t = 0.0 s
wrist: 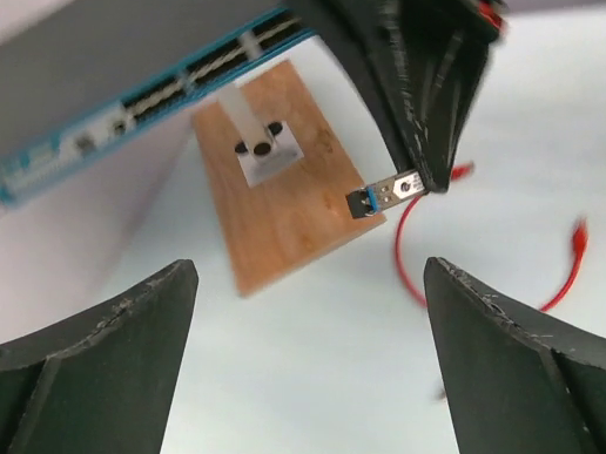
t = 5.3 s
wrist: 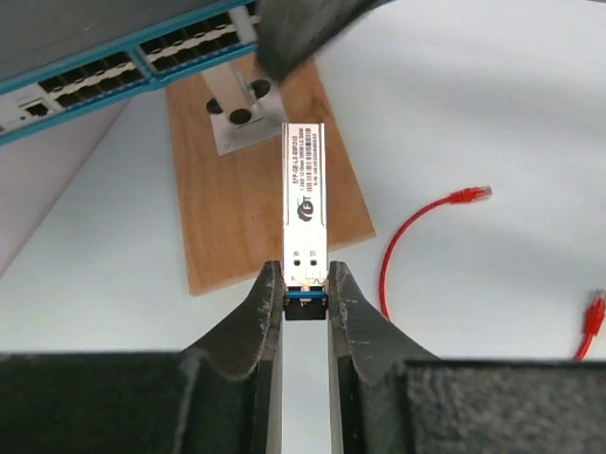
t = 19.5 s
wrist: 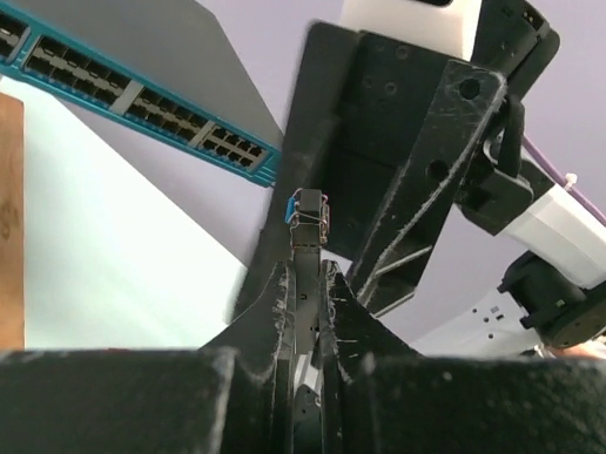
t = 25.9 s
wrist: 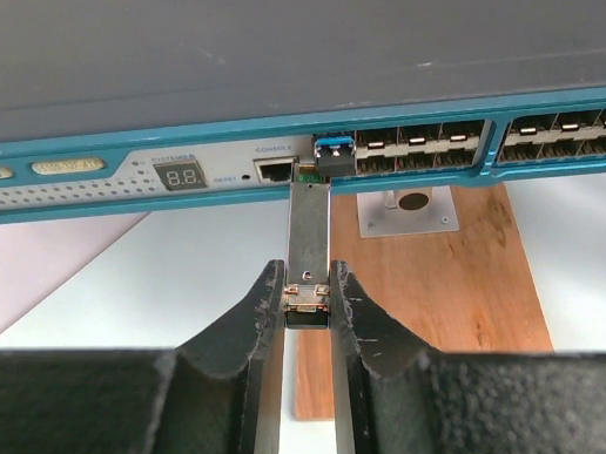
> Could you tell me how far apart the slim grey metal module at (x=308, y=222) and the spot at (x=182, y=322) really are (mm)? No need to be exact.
340mm.
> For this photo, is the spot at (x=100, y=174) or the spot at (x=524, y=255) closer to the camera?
The spot at (x=100, y=174).
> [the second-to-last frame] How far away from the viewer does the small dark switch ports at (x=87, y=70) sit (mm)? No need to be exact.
297mm.
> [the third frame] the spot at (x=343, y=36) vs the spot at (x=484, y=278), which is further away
The spot at (x=484, y=278).
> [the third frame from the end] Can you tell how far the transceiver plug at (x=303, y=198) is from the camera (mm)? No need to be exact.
138mm.
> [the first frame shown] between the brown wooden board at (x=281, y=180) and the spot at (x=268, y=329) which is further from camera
The brown wooden board at (x=281, y=180).
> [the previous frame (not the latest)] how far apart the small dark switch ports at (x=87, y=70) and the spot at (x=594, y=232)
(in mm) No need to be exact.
430mm.
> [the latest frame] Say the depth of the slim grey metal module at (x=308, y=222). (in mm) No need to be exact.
152mm.
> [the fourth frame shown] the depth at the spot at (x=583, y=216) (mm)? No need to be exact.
460mm.
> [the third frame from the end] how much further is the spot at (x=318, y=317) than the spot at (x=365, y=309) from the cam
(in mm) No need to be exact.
32mm.
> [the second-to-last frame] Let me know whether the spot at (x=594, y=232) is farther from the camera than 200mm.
Yes.
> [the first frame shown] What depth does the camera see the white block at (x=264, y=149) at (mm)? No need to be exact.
676mm.
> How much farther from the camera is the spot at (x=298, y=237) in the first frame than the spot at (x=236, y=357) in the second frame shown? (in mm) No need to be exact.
560mm.
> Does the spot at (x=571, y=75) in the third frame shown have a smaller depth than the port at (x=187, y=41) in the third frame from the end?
No.
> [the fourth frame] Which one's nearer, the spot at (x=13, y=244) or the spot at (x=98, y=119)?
The spot at (x=98, y=119).
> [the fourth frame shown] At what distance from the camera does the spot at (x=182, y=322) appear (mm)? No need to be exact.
456mm.
